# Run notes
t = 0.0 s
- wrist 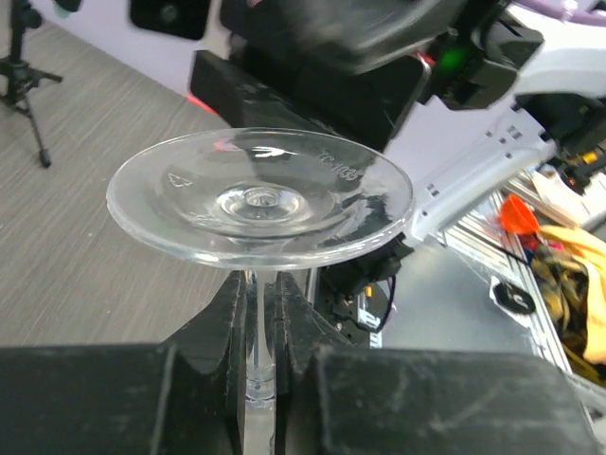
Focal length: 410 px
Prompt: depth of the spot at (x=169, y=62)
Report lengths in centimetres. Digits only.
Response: 72

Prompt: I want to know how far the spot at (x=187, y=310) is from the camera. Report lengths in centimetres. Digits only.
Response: 48

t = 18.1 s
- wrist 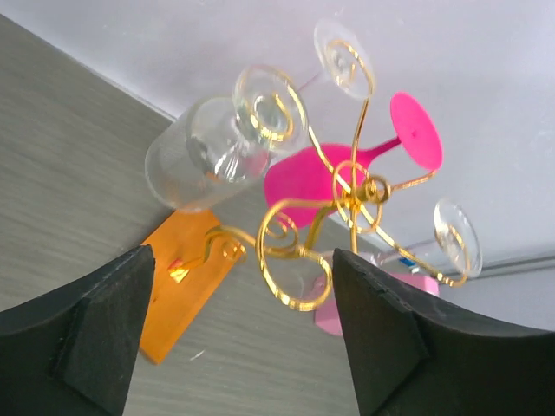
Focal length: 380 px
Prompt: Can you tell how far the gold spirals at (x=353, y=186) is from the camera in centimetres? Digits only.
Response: 29

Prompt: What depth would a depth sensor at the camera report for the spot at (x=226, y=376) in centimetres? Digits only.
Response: 52

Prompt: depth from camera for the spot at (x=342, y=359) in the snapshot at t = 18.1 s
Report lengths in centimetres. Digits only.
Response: 70

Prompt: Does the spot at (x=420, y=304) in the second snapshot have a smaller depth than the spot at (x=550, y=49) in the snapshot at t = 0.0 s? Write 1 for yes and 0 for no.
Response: 1

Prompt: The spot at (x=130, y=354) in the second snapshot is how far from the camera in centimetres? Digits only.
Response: 12

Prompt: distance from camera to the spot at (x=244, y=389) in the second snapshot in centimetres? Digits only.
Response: 54

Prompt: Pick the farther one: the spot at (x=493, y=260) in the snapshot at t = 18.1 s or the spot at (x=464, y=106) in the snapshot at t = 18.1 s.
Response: spot at (x=493, y=260) in the snapshot at t = 18.1 s

